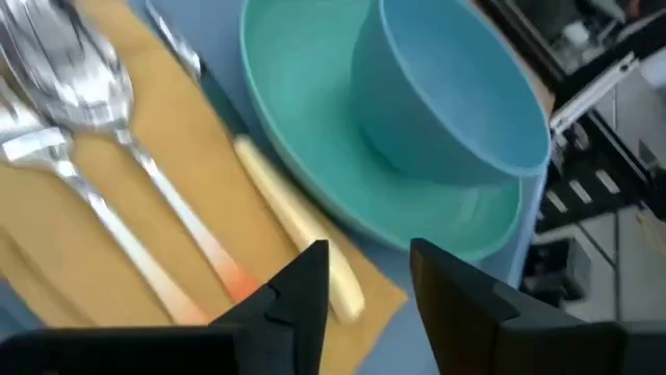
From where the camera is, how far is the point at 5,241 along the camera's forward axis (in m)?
0.114

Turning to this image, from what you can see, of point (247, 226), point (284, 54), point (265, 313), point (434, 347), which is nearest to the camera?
point (265, 313)

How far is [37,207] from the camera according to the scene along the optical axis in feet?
0.401

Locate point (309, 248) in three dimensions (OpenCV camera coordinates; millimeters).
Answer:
(-8, 17, 98)

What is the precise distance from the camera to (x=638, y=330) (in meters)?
0.035

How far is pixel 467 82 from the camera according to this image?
0.278 m

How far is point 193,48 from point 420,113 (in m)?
0.144

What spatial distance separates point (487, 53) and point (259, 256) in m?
0.244

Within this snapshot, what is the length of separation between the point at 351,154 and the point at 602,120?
58.0 cm

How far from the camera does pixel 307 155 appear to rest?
21.2 centimetres

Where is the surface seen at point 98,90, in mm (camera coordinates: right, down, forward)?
(-107, -46, 151)

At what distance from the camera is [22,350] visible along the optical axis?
36mm

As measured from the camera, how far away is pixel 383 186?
24.1cm

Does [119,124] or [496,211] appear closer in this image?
[119,124]

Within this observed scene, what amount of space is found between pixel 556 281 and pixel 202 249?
0.239m

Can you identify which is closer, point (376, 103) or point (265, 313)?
point (265, 313)

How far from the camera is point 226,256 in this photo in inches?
5.95
